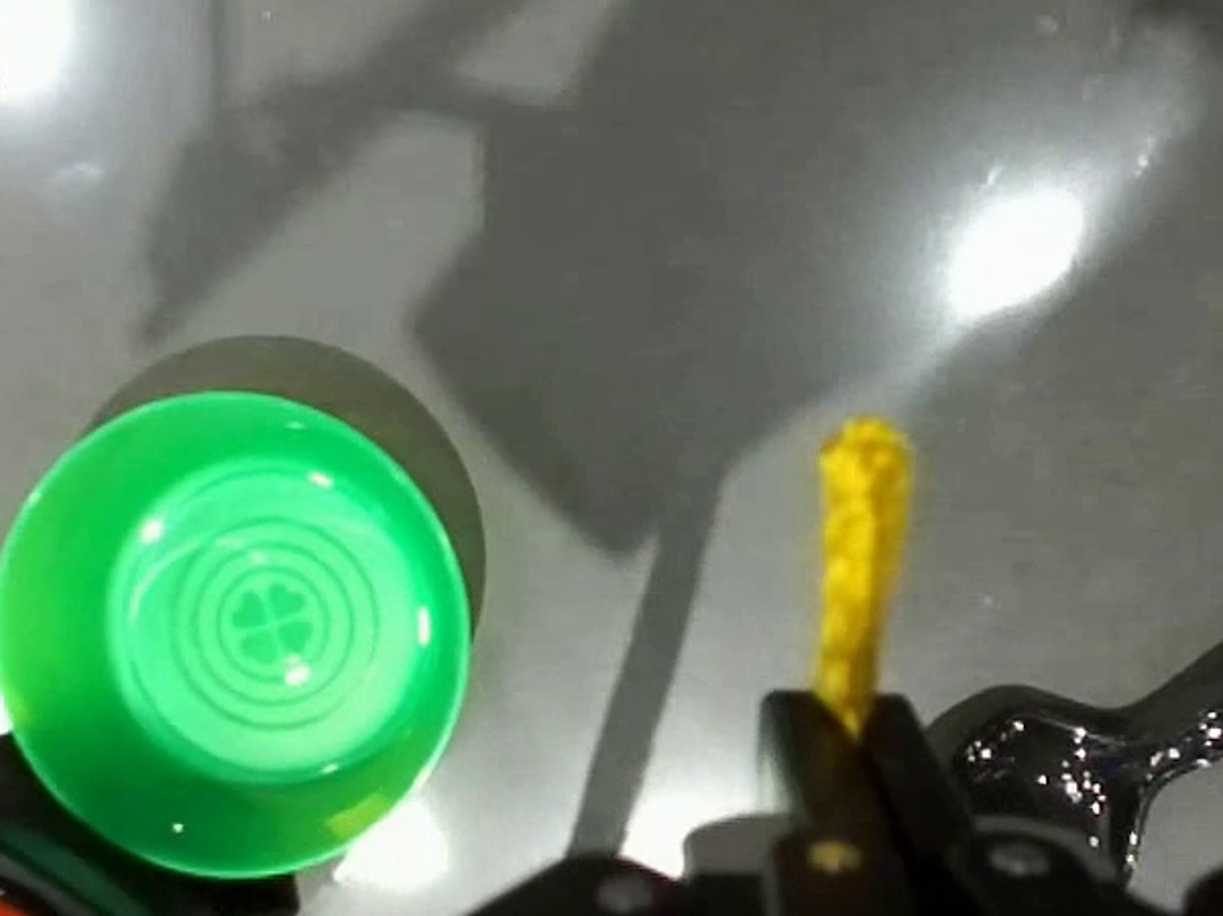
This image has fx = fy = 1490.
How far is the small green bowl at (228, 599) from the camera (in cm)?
37.4
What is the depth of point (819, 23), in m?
0.389
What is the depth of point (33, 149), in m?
0.407
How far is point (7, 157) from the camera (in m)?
0.407
